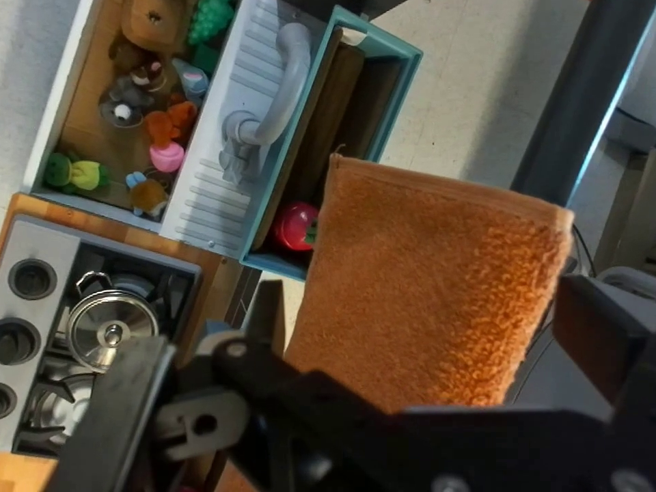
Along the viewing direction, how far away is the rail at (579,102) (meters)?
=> Approx. 0.168 meters.
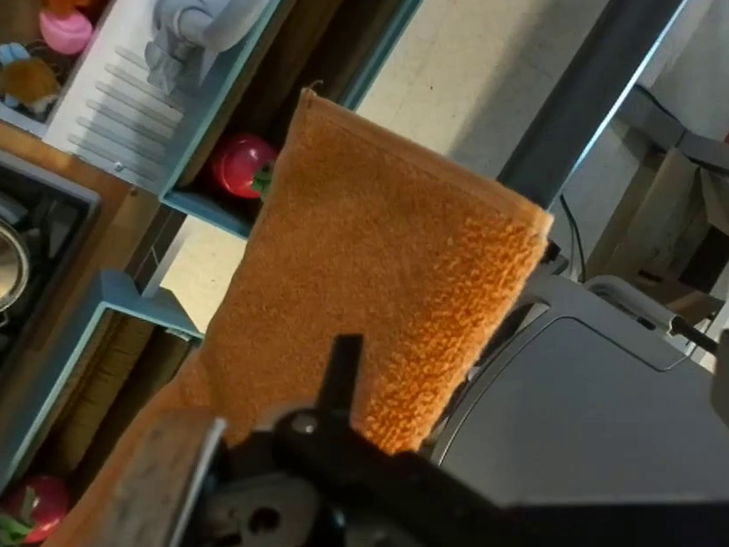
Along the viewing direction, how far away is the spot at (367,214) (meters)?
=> Approx. 0.231 meters.
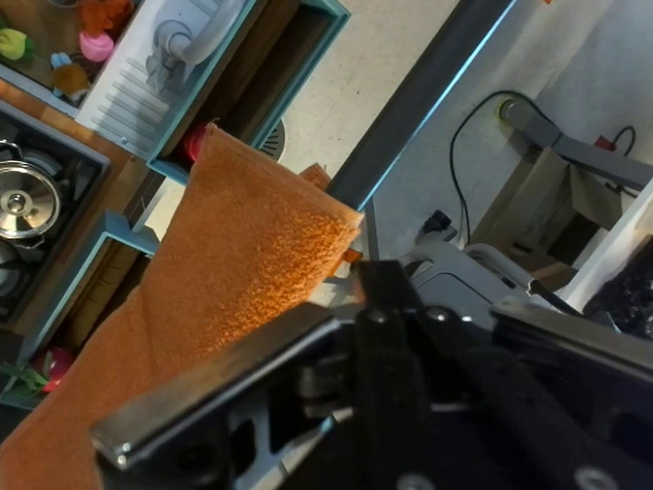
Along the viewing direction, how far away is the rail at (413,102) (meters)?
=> Approx. 0.241 meters.
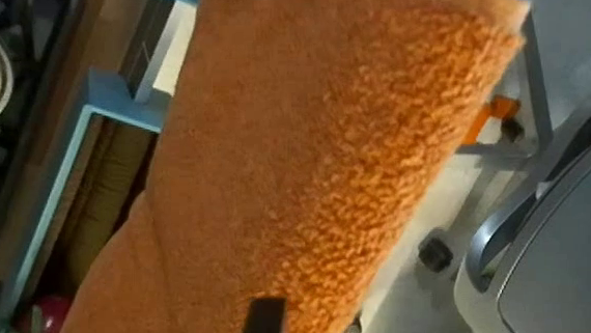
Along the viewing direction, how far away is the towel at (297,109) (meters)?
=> Approx. 0.212 meters.
